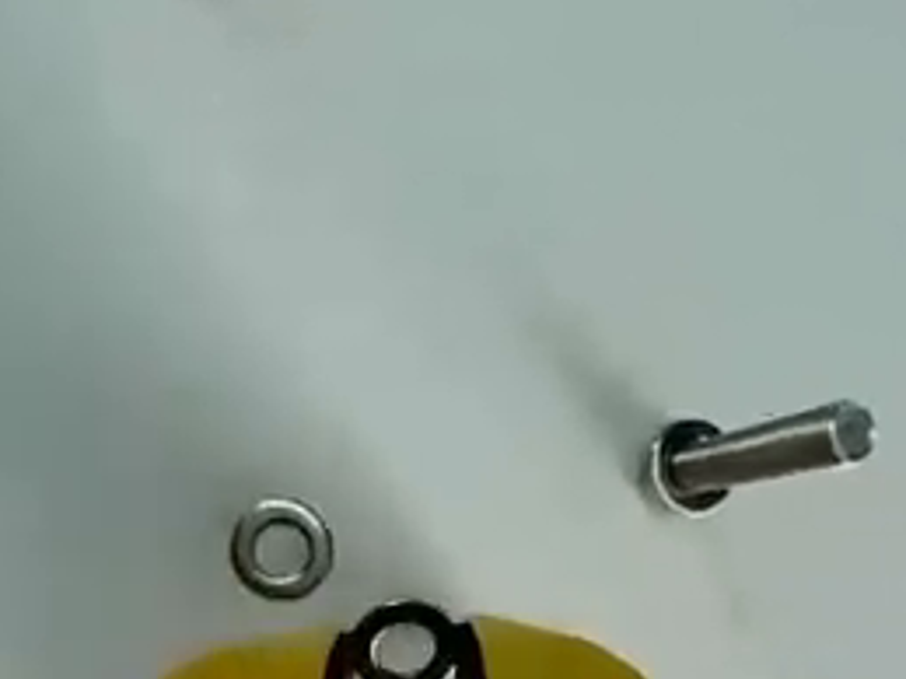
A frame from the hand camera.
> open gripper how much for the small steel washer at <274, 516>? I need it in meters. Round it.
I'd say 0.02 meters.
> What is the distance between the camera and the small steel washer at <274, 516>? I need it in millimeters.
It's 139 millimeters away.
